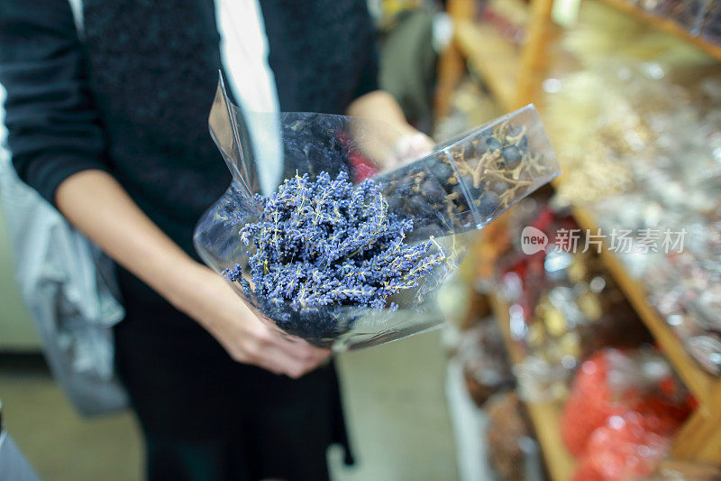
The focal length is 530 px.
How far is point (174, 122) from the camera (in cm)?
79.9
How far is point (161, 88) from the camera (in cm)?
77.5
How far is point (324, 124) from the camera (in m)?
0.62
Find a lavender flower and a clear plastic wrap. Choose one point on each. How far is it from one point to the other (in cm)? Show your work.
Lavender flower: pixel (330, 249), depth ~ 52.6 cm
Clear plastic wrap: pixel (405, 196), depth ~ 59.8 cm
Gap across the image ~ 9.9 cm
Depth gap = 59.8 - 52.6 = 7.2 cm
Distance = sqrt(gap across the image**2 + depth gap**2) = sqrt(9.9**2 + 7.2**2) = 12.2 cm
